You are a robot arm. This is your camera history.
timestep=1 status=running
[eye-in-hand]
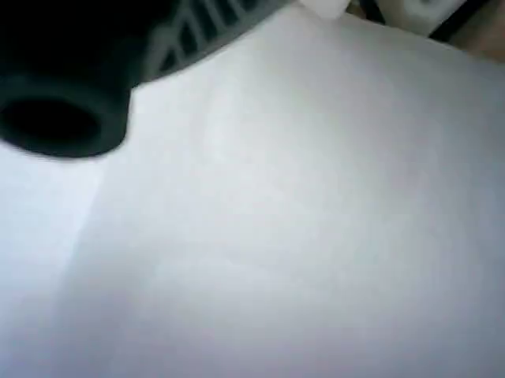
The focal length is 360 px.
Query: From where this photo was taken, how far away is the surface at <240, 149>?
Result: Approximately 0.191 meters.
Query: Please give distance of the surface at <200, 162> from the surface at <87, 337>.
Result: I get 0.134 meters.
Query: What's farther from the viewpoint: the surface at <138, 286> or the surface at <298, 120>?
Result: Probably the surface at <138, 286>.
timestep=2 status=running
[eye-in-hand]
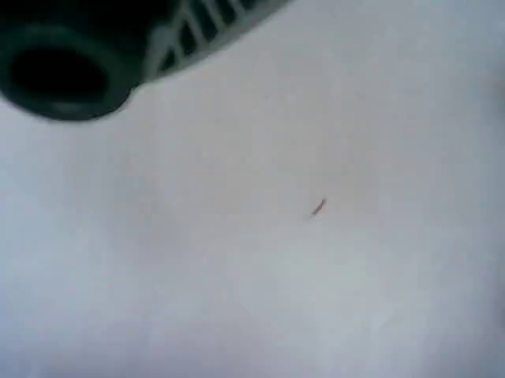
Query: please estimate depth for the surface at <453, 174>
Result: The surface at <453, 174> sits about 0.200 meters away.
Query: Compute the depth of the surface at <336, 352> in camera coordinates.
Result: Approximately 0.202 meters.
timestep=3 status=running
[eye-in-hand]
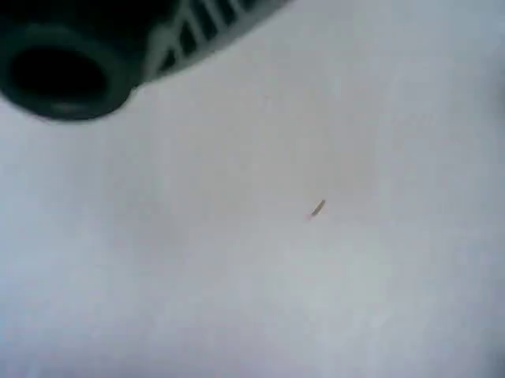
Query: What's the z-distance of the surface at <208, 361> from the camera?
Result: Depth: 0.218 meters.
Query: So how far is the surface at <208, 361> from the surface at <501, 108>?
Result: Close to 0.224 meters.
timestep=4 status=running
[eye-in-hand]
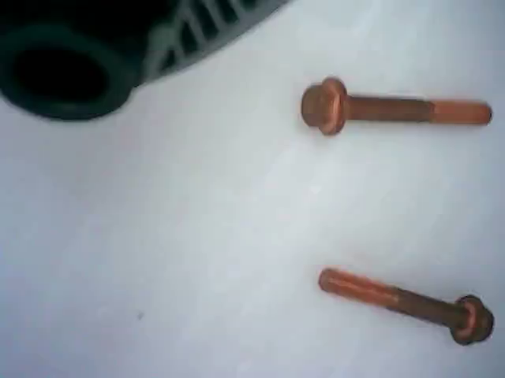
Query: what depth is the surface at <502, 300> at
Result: Approximately 0.202 meters.
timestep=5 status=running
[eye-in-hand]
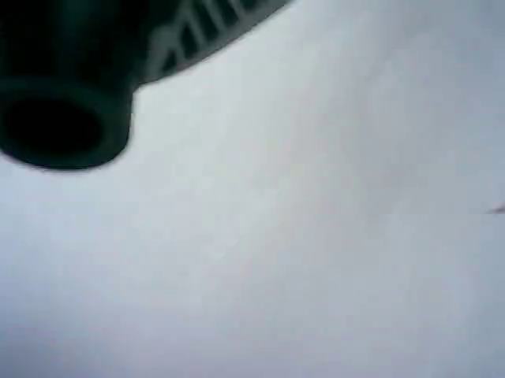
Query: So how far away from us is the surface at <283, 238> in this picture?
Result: I'd estimate 0.221 meters.
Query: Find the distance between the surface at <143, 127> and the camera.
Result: It's 0.194 meters away.
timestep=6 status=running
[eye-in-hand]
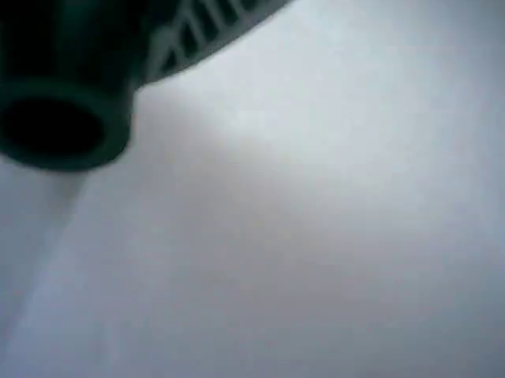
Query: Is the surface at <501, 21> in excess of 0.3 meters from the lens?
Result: nope
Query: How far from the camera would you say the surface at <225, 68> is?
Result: Roughly 0.128 meters from the viewpoint.
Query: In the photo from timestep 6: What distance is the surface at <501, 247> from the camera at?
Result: About 0.158 meters.
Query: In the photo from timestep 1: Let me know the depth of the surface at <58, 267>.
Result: Estimated at 0.209 meters.
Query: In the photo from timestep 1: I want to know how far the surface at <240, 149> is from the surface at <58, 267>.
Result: Somewhere around 0.126 meters.
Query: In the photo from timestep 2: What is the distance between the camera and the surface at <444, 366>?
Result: 0.190 meters or so.
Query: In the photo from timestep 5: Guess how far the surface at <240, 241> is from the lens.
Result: 0.222 meters, roughly.
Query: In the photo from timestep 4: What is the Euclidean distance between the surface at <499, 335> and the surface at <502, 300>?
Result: Approximately 0.020 meters.
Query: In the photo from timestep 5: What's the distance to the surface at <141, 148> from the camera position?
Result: Estimated at 0.199 meters.
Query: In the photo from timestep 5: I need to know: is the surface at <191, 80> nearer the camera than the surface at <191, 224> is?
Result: yep
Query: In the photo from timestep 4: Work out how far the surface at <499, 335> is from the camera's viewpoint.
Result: 0.201 meters or so.
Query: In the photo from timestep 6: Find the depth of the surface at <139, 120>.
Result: Its depth is about 0.138 meters.
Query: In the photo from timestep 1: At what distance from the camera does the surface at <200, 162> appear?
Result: 0.192 meters.
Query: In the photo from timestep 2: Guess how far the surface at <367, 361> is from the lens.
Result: About 0.198 meters.
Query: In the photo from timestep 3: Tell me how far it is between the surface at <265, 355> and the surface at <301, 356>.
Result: Best guess: 0.021 meters.
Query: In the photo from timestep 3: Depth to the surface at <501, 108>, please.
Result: About 0.200 meters.
